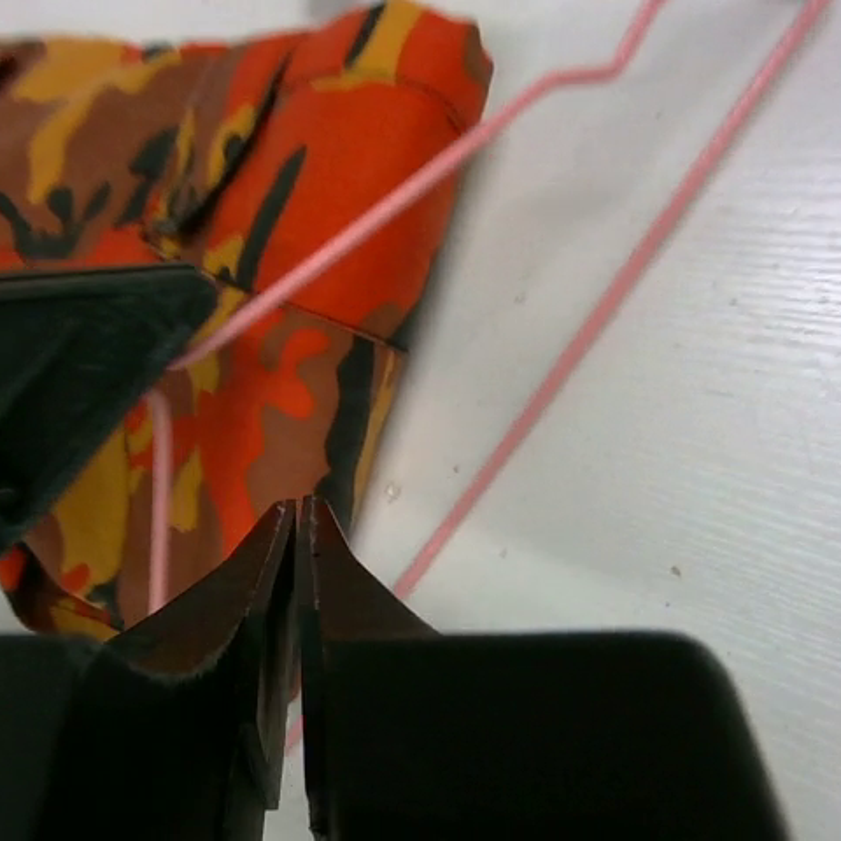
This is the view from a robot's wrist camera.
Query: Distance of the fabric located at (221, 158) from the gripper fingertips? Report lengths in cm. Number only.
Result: 17
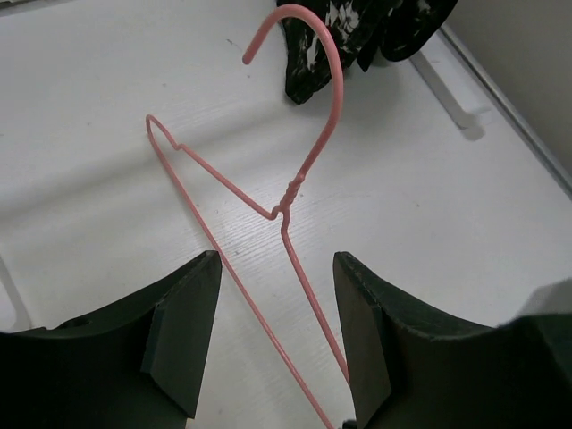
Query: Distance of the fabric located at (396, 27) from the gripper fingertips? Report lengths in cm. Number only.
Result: 32
